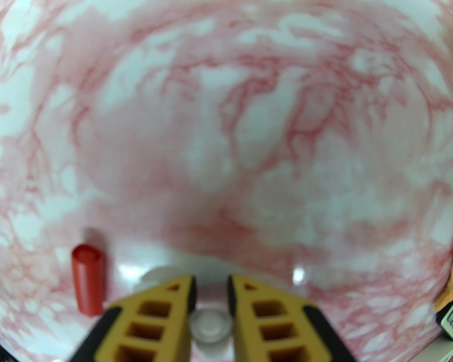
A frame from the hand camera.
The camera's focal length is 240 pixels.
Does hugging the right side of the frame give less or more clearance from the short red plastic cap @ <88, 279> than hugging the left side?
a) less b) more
b

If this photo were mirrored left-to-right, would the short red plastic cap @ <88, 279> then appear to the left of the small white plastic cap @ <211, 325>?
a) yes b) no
b

